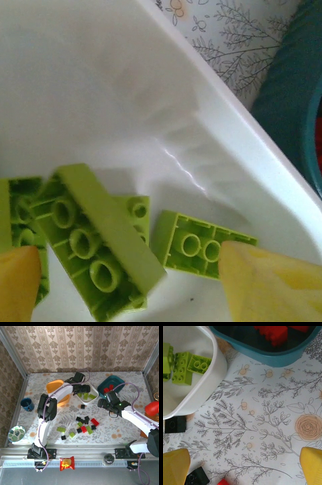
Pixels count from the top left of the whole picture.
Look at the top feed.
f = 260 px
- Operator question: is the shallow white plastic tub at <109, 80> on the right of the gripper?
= Nope
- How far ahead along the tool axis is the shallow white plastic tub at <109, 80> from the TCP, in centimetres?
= 9.4
